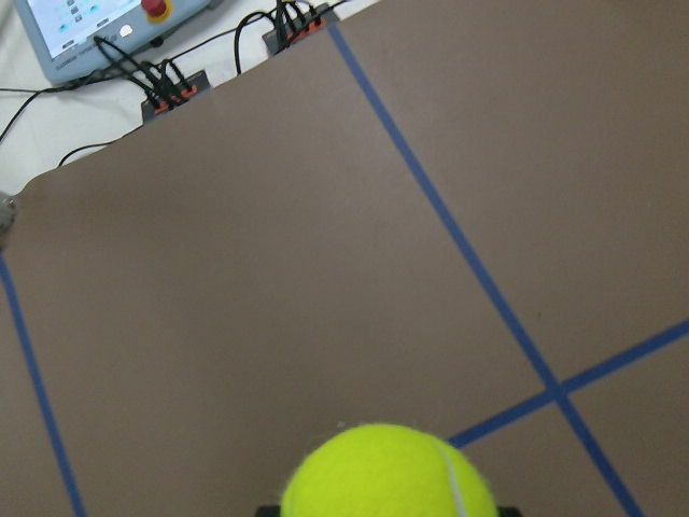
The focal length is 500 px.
Quick one: depth of pixel (338, 408)? In m, please. Number only. -> 0.411
At what distance from the camera does pixel (125, 354) appear? In m, please. Number only. -> 0.463
Depth reading at pixel (520, 70)? In m, please. Number only. -> 0.438
Okay, pixel (544, 381) versus pixel (342, 21): which one's closer to the camera? -> pixel (544, 381)
Depth reading at pixel (524, 364)? In m, please. Number only. -> 0.382
What's the distance to pixel (671, 200) from the camera position? In m, please. Number only. -> 0.389
